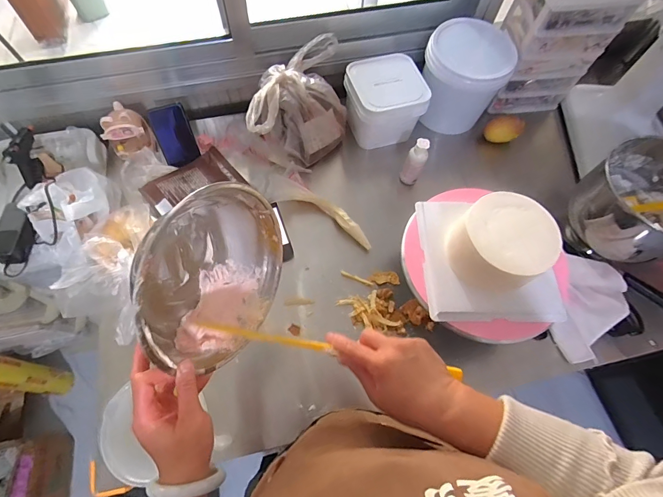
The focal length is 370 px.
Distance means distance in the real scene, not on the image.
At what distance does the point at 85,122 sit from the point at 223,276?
0.679 metres

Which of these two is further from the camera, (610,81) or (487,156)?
(610,81)

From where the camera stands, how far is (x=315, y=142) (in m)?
0.850

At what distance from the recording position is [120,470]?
550mm

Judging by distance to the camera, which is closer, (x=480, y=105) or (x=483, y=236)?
(x=483, y=236)

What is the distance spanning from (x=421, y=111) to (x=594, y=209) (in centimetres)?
43.9

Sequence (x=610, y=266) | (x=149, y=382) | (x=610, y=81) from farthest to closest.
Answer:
(x=610, y=81) → (x=610, y=266) → (x=149, y=382)

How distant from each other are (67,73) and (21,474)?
42.72 inches

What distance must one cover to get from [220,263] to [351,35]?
752 mm

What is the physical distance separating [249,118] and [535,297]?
0.587m

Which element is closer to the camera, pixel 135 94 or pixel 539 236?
pixel 539 236

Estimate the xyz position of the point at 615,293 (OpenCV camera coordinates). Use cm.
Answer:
(55.8, 8.6, 75.5)

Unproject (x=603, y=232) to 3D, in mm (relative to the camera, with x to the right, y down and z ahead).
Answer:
(544, -35, 760)

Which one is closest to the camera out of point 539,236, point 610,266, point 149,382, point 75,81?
point 149,382

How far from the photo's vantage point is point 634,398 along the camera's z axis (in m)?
1.228

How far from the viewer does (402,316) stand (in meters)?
0.745

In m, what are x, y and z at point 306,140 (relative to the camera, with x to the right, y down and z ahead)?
(-0.059, -0.250, 0.828)

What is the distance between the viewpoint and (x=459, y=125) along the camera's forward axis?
0.944 m

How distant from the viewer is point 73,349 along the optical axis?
1.313 metres

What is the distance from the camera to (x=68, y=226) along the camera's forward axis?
28.04 inches

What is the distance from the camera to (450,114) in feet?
2.990

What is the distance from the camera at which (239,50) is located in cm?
78.7

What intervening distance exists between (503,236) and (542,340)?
1.024ft
